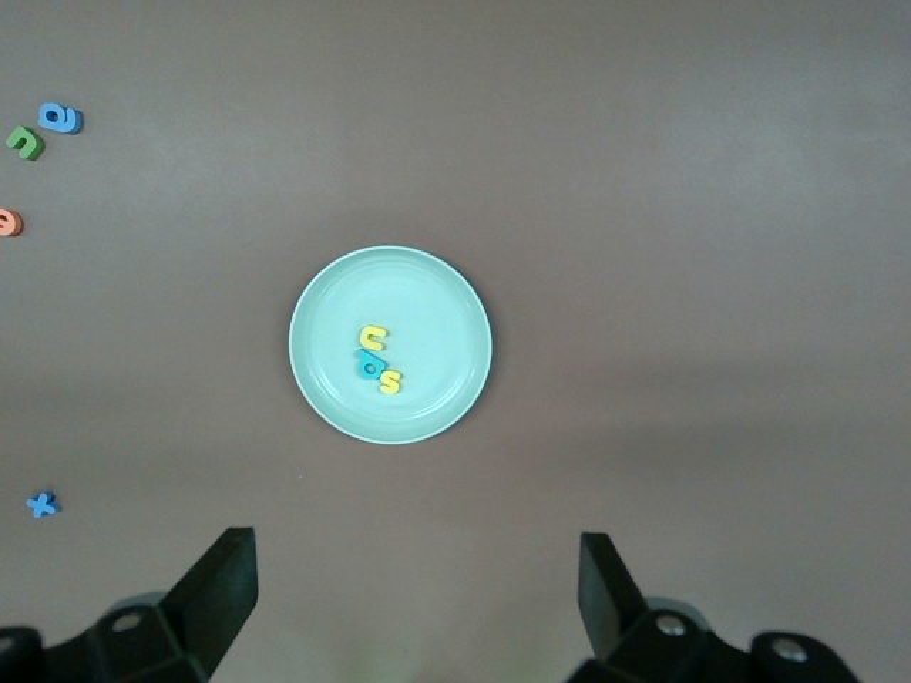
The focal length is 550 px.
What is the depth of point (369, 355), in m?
0.556
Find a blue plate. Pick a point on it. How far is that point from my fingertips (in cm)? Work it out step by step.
Where the fingertips would meet: at (422, 544), depth ≈ 16.4 cm
Blue plate: at (400, 290), depth ≈ 54.9 cm
Ahead = object depth − fingertip depth = 54.9 − 16.4 = 38.5 cm
Right of the fingertips ≈ -4.7 cm
Down from the fingertips ≈ -11.2 cm
Total distance = √(ahead² + right² + down²) = √(38.5² + (-4.7)² + (-11.2)²) = 40.4 cm
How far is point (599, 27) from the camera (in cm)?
51.3
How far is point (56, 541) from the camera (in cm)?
60.1
